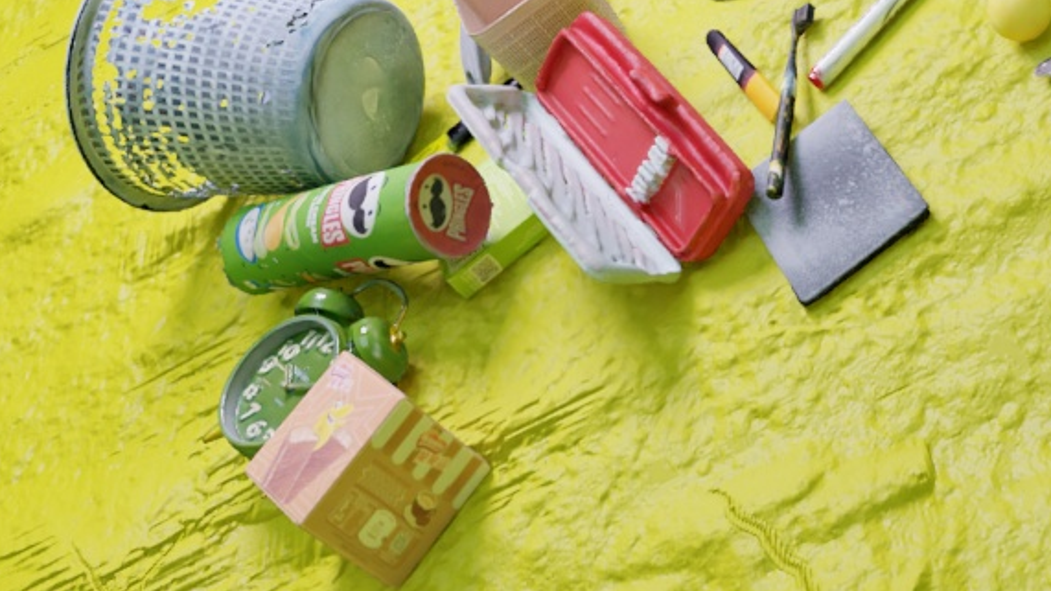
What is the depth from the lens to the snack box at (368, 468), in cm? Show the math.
Edges: (293, 408), (444, 531)
Physical span across the view ~ 11.9 cm
Apparent span = sqrt((444 - 293)**2 + (531 - 408)**2) = 195 px
Focal length ~ 1690 px
Depth = focal length * physical span / apparent span = 1690 * 11.9 / 195 = 103.1 cm
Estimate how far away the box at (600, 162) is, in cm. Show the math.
Edges: (545, 53), (711, 255)
Physical span across the view ~ 16.9 cm
Apparent span = sqrt((711 - 545)**2 + (255 - 53)**2) = 261 px
Depth = focal length * physical span / apparent span = 1690 * 16.9 / 261 = 109.4 cm
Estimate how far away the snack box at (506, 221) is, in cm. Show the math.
Edges: (460, 151), (536, 247)
Physical span across the view ~ 8.6 cm
Apparent span = sqrt((536 - 460)**2 + (247 - 151)**2) = 122 px
Depth = focal length * physical span / apparent span = 1690 * 8.6 / 122 = 119.1 cm
